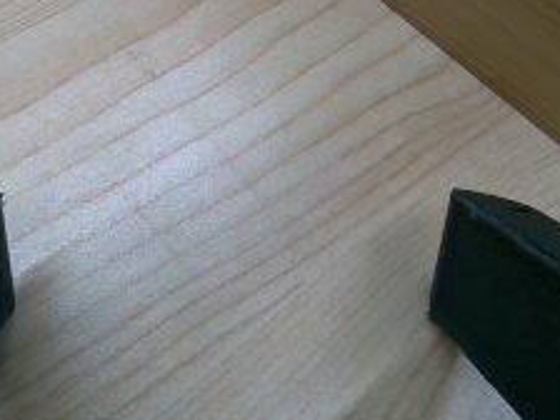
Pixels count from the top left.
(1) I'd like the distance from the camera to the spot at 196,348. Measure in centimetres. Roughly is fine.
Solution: About 9 centimetres.
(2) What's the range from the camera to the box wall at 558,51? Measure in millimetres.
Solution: About 117 millimetres from the camera.
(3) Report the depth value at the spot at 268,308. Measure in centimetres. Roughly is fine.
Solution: I'd say 10 centimetres.
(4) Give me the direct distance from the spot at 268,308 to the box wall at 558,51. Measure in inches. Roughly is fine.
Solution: Just about 3 inches.
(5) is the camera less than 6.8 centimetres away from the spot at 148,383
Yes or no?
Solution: no
